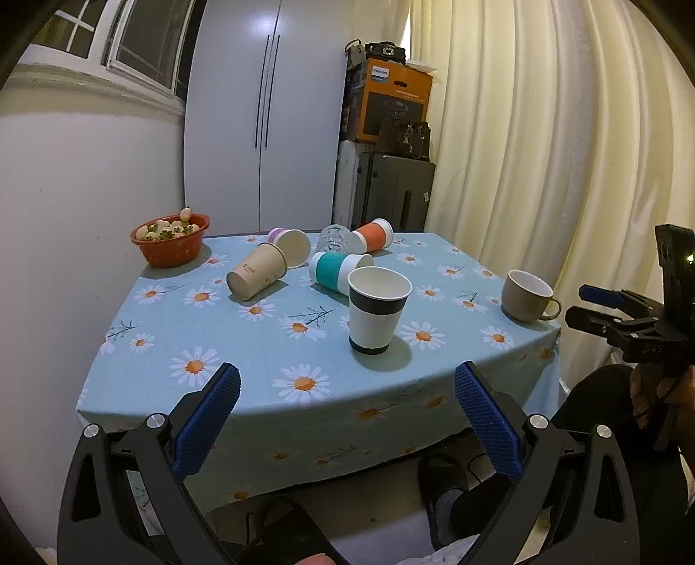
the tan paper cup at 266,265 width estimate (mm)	56
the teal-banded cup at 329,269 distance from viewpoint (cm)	41.9
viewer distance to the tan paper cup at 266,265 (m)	0.404
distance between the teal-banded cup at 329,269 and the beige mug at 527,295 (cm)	34.0
